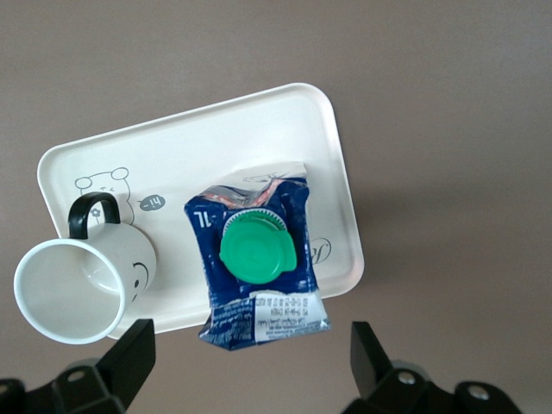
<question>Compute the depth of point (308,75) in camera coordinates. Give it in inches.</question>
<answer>12.8</answer>
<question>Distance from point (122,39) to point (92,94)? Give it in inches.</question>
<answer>2.5</answer>
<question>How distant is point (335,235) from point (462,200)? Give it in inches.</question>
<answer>5.4</answer>
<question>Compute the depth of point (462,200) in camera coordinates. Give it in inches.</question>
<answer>13.5</answer>
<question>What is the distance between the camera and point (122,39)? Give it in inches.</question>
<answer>12.7</answer>
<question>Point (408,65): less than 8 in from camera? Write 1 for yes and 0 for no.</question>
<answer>0</answer>
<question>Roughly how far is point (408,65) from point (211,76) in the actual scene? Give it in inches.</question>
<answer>7.5</answer>
